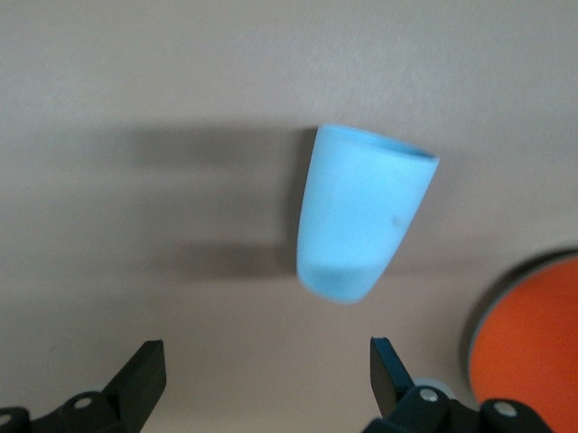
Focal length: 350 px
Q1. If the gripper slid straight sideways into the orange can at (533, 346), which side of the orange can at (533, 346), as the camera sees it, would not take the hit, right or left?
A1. right

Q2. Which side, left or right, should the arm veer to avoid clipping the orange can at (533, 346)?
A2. left

